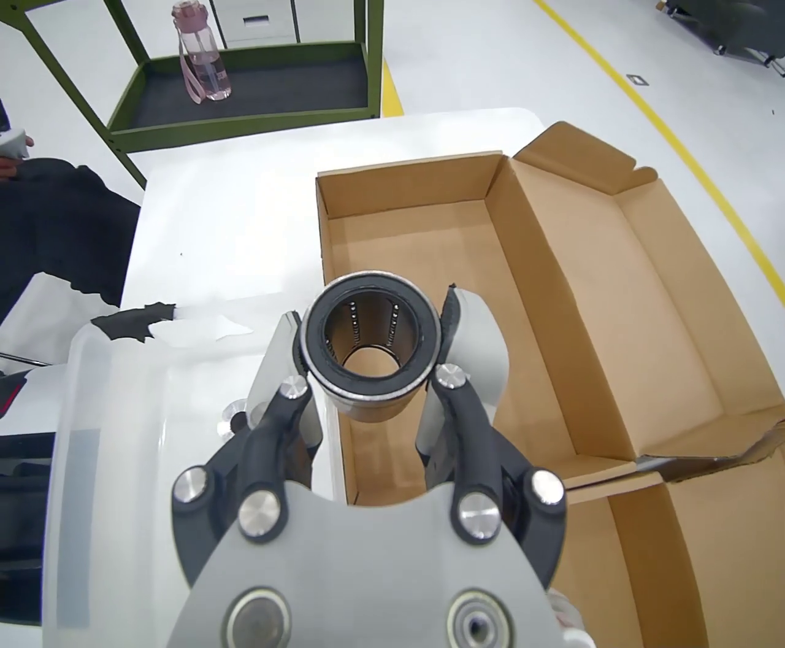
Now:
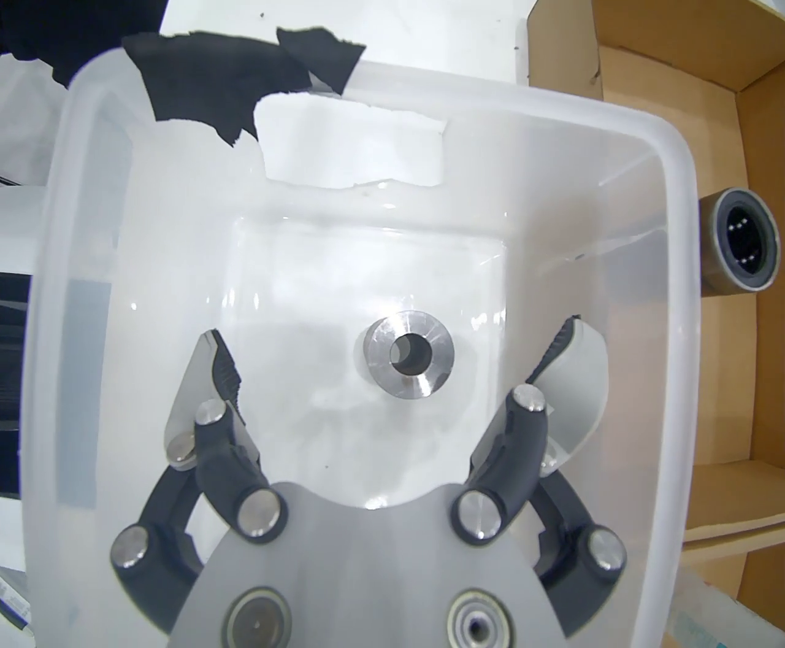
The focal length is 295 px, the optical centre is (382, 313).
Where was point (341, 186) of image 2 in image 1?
[209, 342]
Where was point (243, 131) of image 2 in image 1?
[146, 337]
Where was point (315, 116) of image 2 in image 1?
[170, 326]
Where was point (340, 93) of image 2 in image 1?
[172, 319]
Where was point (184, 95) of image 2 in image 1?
[118, 331]
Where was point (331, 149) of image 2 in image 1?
[188, 333]
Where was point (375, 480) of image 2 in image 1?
hidden
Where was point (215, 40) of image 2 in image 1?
[124, 313]
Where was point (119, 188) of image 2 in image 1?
[96, 372]
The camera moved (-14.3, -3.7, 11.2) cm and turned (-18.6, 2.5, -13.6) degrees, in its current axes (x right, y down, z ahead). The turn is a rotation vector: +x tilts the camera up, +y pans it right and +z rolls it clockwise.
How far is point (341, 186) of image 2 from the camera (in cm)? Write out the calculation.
In image 1: (209, 342)
Lens distortion: small
Corrected for the turn = (209, 342) rotated by (18.6, -2.5, 13.6) degrees = (193, 198)
Disparity in x = 193 - 341 = -148 px
Pixels from centre = 193 - 382 = -189 px
Depth = (focal length * move right - pixels from centre * move ahead) / disparity = (295 * (-14.3) - (-189) * 11.2) / (-148) = (-4218.5 - (-2116.8)) / (-148) = -2101.7 / (-148) = 14.2 cm
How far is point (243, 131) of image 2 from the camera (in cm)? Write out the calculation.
In image 1: (146, 337)
Lens distortion: small
Corrected for the turn = (146, 337) rotated by (18.6, -2.5, 13.6) degrees = (122, 175)
Disparity in x = 122 - 243 = -121 px
Pixels from centre = 122 - 382 = -260 px
Depth = (focal length * move right - pixels from centre * move ahead) / disparity = (295 * (-14.3) - (-260) * 11.2) / (-121) = (-4218.5 - (-2912)) / (-121) = -1306.5 / (-121) = 10.8 cm
